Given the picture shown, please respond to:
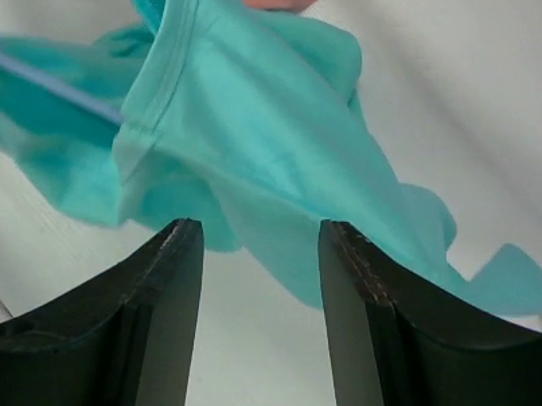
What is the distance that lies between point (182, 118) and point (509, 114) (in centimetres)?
38.8

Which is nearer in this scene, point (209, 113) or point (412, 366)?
point (412, 366)

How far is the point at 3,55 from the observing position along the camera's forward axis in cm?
20.1

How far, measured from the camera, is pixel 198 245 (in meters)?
0.140

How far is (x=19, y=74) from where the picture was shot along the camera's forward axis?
20.3 cm

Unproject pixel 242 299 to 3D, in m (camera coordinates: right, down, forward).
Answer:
(-0.025, 0.085, 0.482)

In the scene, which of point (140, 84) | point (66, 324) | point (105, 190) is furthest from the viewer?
point (105, 190)

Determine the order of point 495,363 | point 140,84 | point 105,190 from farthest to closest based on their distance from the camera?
point 105,190 → point 140,84 → point 495,363

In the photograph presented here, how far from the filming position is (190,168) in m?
0.208

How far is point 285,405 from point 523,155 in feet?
1.022

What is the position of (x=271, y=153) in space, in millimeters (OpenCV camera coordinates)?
(0, -19, 199)

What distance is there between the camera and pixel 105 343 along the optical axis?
6.4cm

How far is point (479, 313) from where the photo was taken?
0.080 m

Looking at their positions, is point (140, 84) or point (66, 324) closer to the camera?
point (66, 324)

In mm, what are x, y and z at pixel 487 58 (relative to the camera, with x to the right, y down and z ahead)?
(201, -134, 484)

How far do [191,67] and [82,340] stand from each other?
5.96 inches

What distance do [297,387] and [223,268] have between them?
0.124 m

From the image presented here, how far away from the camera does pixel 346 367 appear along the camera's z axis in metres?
0.104

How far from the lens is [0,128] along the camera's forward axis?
21.9 centimetres

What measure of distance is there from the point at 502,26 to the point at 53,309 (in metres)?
0.507

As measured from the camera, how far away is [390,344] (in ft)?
0.228

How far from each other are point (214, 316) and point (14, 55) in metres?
0.322

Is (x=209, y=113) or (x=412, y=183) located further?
(x=412, y=183)
